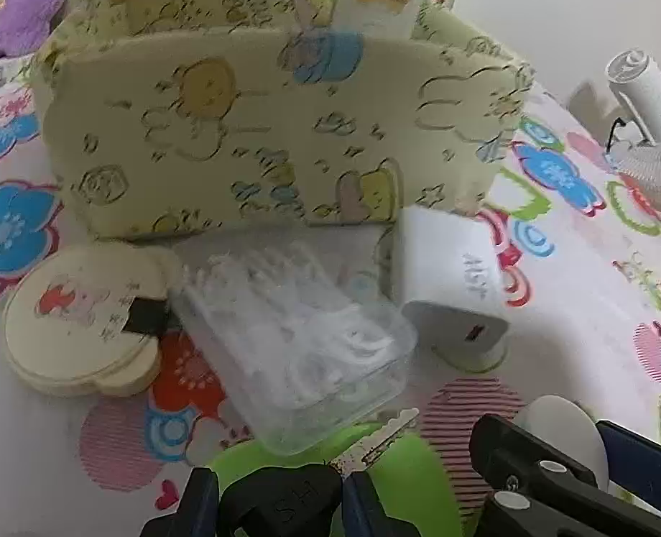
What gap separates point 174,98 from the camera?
13.8cm

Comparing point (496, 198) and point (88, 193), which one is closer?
point (88, 193)

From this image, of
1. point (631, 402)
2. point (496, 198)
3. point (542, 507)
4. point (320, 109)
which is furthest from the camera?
point (496, 198)

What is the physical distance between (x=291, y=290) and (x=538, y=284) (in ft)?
0.45

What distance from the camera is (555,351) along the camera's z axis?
0.19m

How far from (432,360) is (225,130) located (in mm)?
120

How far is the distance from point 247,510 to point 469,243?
140 mm

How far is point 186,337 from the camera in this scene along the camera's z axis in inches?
6.40

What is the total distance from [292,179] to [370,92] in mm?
49

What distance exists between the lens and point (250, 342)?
144mm

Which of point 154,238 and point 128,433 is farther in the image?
point 154,238

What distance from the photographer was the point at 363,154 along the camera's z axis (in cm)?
18.0

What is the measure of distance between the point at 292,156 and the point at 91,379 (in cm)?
11.3

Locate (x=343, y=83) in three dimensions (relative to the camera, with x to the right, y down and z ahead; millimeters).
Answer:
(6, -68, 151)

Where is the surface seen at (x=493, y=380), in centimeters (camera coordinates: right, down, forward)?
(7.0, 4.4, 17.4)

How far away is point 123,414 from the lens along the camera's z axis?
13.8cm

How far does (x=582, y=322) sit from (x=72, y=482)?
244mm

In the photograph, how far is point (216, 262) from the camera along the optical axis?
0.570 ft

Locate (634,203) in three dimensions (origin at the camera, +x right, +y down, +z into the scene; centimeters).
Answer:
(26.5, -7.2, 31.8)

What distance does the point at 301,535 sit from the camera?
0.331 feet

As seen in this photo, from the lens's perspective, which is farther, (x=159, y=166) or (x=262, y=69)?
(x=159, y=166)

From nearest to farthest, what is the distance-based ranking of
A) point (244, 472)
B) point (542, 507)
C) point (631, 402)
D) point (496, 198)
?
1. point (542, 507)
2. point (244, 472)
3. point (631, 402)
4. point (496, 198)

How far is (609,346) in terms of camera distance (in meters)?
0.20
